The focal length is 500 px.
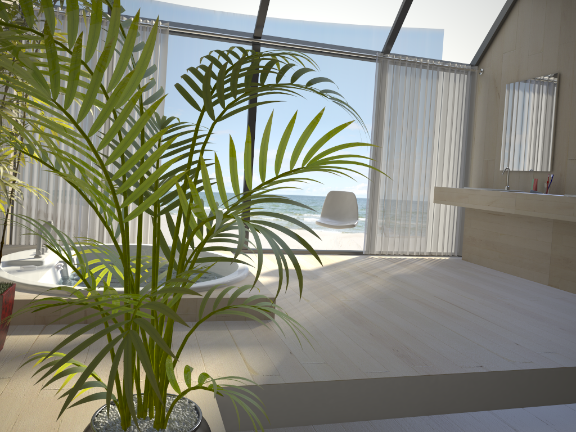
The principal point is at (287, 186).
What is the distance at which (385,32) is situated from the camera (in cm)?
1535

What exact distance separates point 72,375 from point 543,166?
440cm

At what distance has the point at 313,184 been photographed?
1546 cm

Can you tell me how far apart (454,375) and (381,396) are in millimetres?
346

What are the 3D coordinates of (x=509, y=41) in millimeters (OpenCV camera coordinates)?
(2244, -1459, 5036)

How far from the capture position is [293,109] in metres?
15.3

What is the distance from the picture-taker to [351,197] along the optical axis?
15.8 ft

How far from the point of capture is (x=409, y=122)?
206 inches

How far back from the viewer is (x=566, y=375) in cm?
229

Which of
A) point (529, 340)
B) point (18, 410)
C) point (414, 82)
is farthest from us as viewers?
point (414, 82)

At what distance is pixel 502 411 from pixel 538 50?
3.63m

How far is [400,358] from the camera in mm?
2271

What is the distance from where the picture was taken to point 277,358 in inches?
85.6

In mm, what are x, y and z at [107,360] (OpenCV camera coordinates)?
(-739, 712, 2035)

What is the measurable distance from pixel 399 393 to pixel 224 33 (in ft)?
12.2

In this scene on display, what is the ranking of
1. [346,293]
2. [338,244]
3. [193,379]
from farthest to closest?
[338,244] → [346,293] → [193,379]

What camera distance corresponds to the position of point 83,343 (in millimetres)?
790

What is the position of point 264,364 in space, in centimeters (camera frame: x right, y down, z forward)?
(-10, 75, 210)

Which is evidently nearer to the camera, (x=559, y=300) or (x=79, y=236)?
(x=559, y=300)

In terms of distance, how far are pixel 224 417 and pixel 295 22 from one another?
1466 centimetres

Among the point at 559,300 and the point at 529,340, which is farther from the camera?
the point at 559,300

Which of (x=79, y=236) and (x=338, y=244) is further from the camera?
(x=338, y=244)

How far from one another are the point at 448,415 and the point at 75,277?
8.16 ft
